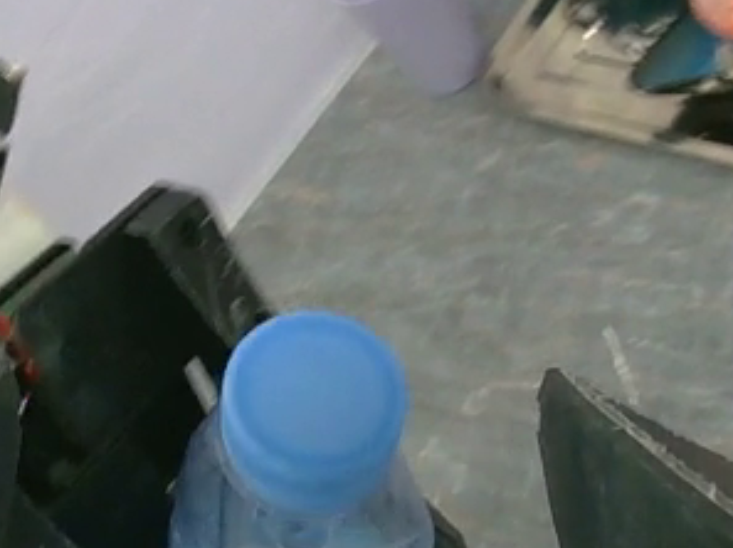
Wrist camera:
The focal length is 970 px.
grip width for the blue cap at 314,398: 3.0 cm
